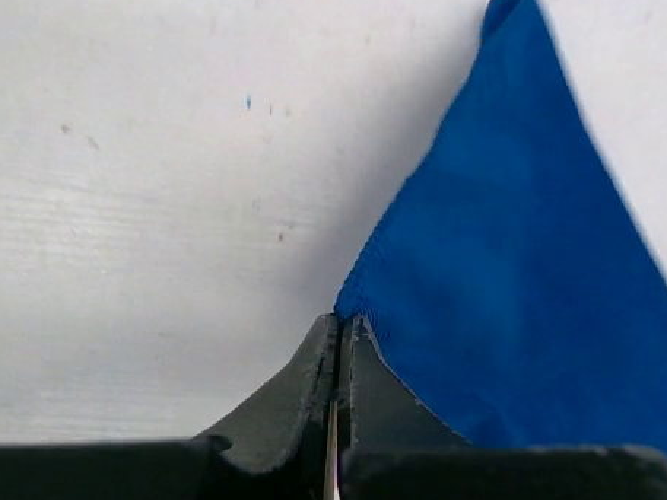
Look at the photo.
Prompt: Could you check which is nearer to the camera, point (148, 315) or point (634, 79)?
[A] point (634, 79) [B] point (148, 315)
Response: [B]

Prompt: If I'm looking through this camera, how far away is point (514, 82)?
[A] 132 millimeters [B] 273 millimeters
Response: [B]

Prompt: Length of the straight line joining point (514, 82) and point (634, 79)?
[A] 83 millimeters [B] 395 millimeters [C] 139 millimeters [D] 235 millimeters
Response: [A]

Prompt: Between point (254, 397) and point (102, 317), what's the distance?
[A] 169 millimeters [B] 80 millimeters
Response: [A]

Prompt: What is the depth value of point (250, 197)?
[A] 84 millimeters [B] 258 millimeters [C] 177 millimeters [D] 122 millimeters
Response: [B]

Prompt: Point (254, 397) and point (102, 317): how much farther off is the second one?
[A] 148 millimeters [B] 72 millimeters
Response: [A]

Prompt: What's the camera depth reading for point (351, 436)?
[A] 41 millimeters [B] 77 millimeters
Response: [B]

